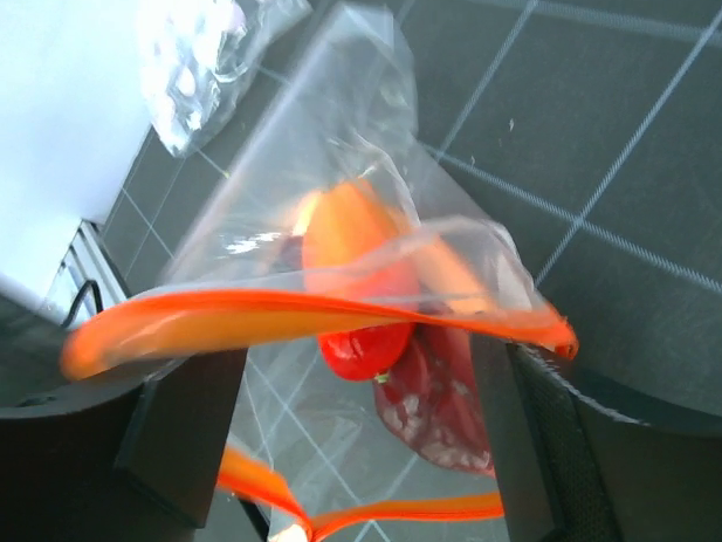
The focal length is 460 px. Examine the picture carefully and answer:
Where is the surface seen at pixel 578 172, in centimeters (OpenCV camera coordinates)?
(11.9, -5.4, 24.8)

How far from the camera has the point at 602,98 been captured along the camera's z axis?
249mm

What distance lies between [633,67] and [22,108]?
0.635m

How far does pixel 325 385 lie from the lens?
1.071 ft

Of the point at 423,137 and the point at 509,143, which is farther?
the point at 423,137

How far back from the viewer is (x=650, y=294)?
216 mm

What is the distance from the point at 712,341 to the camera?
198mm

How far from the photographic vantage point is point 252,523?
1.113ft

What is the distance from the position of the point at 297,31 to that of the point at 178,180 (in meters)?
0.209

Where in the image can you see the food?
[353,249]

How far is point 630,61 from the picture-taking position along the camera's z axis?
243 mm

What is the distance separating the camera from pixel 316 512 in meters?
0.309

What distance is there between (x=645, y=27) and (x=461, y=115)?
0.108 m

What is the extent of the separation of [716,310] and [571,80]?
14.6cm

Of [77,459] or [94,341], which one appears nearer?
[77,459]

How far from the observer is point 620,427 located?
0.063 meters

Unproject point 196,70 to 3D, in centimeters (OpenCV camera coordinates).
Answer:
(-16.0, -19.5, 44.4)

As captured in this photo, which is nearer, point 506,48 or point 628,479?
point 628,479
